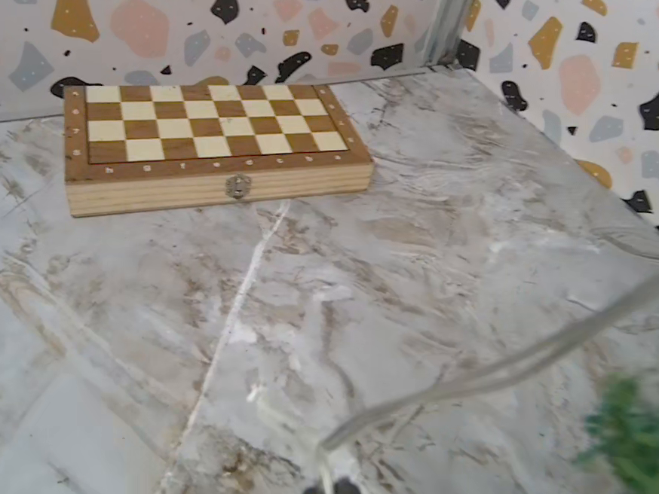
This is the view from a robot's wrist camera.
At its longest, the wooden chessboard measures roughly 236 mm.
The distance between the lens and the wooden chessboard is 392 mm.
